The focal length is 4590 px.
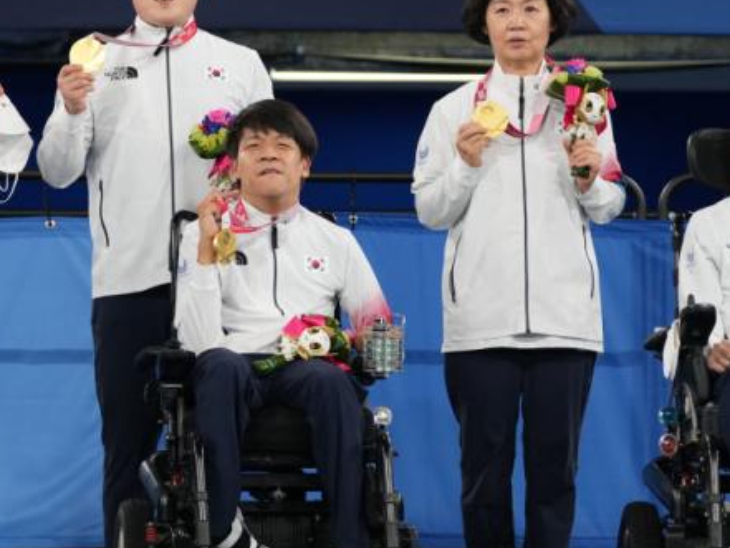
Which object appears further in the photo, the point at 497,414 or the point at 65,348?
the point at 65,348

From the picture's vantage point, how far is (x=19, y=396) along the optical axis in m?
14.8

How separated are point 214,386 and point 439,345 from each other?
388 cm

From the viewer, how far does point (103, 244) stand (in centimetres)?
1246

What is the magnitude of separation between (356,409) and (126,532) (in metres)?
0.65

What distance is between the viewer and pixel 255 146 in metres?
12.1

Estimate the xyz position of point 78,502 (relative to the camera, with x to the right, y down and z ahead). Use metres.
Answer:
(-0.92, 0.74, 14.75)

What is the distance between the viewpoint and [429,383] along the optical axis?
1503cm

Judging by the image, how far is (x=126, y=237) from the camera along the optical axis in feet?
40.6

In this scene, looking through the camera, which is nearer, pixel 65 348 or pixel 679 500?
pixel 679 500

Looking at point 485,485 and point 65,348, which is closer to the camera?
point 485,485

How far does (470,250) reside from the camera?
12278 millimetres

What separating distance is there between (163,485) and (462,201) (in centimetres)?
139

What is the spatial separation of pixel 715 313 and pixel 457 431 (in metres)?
3.13

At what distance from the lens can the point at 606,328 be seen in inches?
597

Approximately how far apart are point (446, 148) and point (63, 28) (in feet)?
14.5

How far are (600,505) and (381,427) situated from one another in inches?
139

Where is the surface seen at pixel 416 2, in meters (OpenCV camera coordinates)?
(0.19, -0.99, 16.71)

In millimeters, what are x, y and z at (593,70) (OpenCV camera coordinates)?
(599, -534, 12048)

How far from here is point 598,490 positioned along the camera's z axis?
15.0 metres

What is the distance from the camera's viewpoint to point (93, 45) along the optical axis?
12.3 m
